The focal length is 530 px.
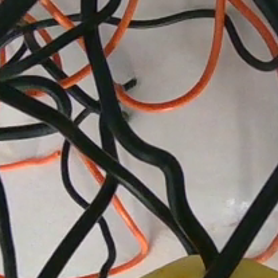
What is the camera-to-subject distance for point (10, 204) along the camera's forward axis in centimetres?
19.1

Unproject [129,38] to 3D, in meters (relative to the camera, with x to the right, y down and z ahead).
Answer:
(-0.002, -0.025, 0.131)

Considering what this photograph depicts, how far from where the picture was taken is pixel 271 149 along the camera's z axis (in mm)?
111

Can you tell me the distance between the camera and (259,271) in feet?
0.275

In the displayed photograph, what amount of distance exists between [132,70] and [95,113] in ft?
0.052

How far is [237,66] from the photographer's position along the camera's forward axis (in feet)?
0.365

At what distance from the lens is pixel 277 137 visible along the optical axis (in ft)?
0.358

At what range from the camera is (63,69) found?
0.142 meters

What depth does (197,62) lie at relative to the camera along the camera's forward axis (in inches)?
4.66

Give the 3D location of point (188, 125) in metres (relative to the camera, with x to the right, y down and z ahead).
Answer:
(0.012, -0.003, 0.126)

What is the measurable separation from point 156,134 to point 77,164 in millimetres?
34

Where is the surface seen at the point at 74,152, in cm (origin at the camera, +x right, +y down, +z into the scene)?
(-1.8, 0.4, 15.8)

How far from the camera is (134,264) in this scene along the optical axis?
152 mm

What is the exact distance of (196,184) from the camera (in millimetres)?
129

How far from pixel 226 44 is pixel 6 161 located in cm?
10.1
